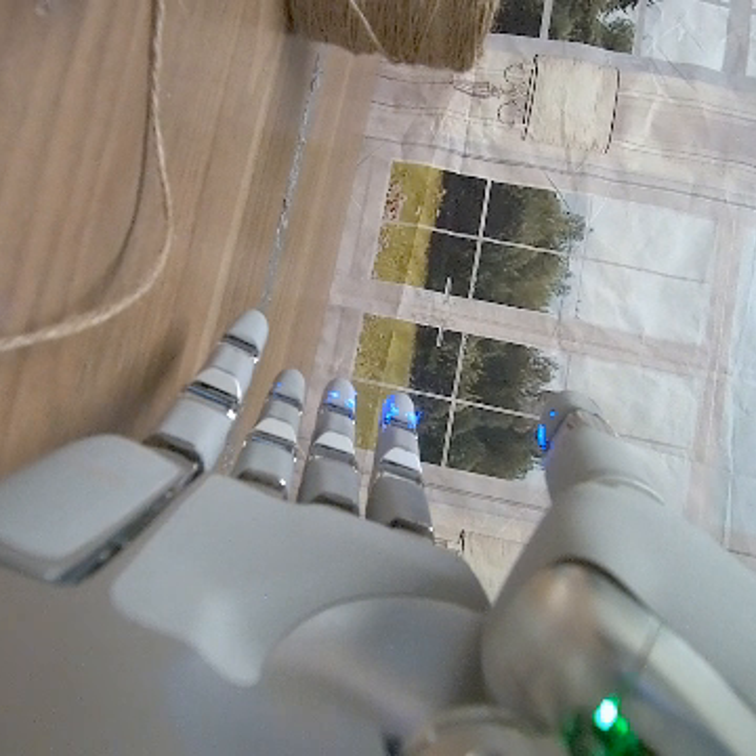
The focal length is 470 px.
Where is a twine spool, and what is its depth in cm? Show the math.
Position in the image: (427, 30)
Edge pixels: (303, 35), (486, 35)
Size in the image = 486 − 303 = 183 px
Real size ≈ 9.8 cm
Depth = focal length × real size / size in the image = 470 × 9.8 / 183 = 25.2 cm
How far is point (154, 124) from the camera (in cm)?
14.6
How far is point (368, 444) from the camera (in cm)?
55.7
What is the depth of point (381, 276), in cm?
58.3
